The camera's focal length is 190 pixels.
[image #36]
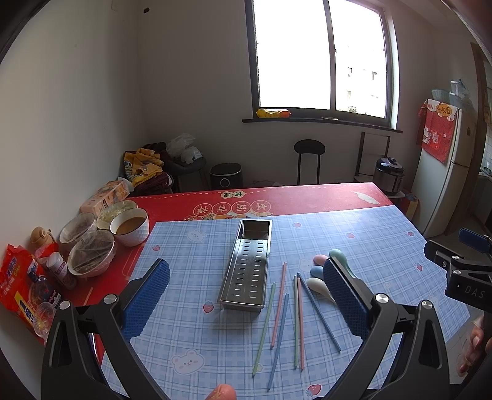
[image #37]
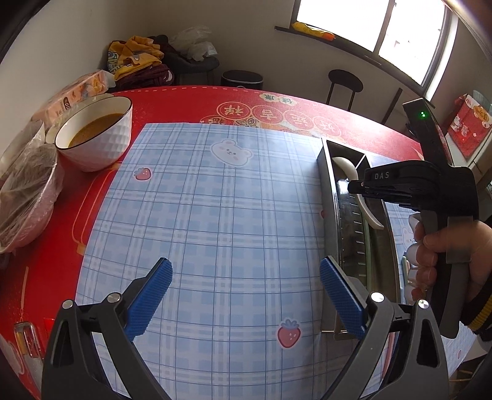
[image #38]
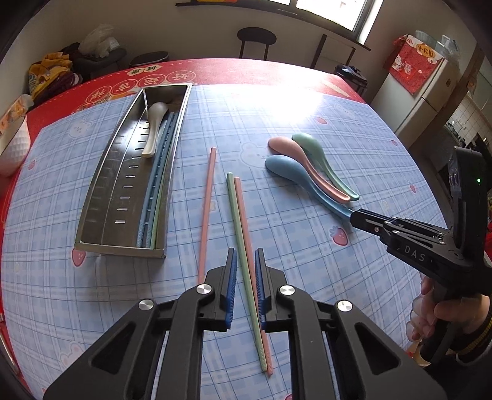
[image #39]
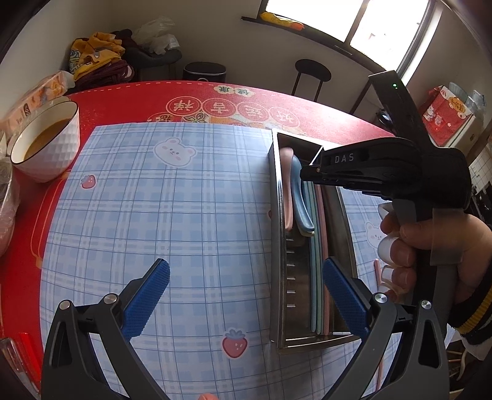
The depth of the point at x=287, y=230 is 8.4 in.
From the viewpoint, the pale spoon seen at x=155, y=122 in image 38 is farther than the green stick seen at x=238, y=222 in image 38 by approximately 1.8 in.
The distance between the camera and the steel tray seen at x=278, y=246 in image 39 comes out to 6.8 in.
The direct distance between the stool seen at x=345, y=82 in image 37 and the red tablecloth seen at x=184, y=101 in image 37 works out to 42.5 in.
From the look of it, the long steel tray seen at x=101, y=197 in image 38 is 6.7 in from the camera.
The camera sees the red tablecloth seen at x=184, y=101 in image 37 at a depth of 14.9 in.
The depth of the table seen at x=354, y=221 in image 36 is 23.1 in.
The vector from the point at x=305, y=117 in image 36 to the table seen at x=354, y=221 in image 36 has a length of 45.4 in.
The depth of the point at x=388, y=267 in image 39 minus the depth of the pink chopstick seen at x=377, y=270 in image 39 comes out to -4.0 in.
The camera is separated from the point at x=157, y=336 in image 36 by 12.0 in.
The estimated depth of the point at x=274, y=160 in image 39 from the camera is 9.4 in.
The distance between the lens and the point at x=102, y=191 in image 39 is 7.8 in.
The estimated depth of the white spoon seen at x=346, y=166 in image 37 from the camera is 9.9 in.
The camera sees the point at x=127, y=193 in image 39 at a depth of 8.1 in.
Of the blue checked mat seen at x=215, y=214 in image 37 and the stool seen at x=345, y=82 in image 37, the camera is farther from the stool.
